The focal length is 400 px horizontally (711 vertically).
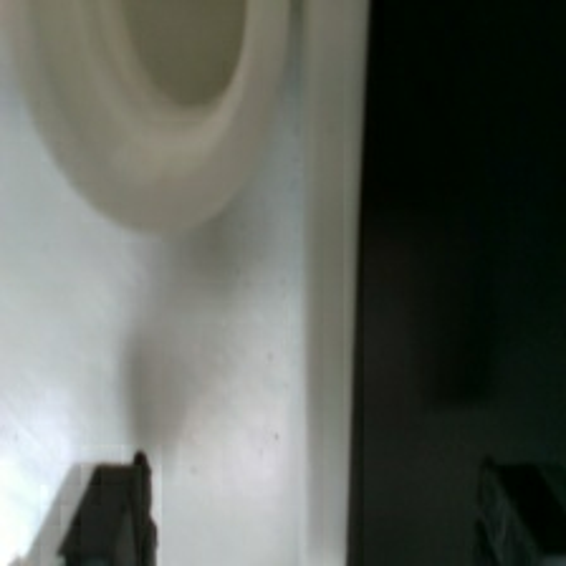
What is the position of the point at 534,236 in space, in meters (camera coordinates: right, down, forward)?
(0.053, -0.005, 0.086)

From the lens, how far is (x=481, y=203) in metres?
0.082

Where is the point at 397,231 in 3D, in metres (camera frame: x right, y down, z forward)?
(0.022, -0.005, 0.078)

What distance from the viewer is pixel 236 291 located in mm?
86

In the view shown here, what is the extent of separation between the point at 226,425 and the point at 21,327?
1.77 inches

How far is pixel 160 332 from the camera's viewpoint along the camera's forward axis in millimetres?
87

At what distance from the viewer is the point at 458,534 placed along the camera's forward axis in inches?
4.05

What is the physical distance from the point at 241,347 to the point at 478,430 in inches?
2.30

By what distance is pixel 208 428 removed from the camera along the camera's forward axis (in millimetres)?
93

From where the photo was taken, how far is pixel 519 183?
0.083 metres

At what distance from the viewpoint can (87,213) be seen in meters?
0.081

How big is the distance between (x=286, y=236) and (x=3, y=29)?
0.187ft

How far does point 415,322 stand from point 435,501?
30 millimetres

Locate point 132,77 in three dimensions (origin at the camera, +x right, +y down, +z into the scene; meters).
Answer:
(-0.028, -0.021, 0.073)

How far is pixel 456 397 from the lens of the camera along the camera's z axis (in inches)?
3.73

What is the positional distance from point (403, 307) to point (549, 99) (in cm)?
3.6

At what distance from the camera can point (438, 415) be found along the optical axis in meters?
0.096

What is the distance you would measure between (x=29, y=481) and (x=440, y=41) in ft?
0.345
